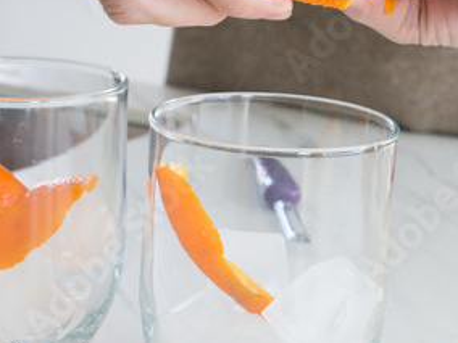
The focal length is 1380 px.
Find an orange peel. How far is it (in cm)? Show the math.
Position in the image: (205, 239)
Endpoints: (157, 166), (255, 313)
Apparent size = √((255 - 157)² + (313 - 166)²) = 177 px
Actual size ≈ 5.1 cm
Depth = focal length × actual size / apparent size = 1380 × 5.1 / 177 = 39.8 cm
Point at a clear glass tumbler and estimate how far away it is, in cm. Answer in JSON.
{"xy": [263, 261], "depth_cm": 40.6}
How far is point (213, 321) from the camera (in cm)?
40.2
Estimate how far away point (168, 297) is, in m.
0.406
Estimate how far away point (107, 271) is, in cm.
44.6
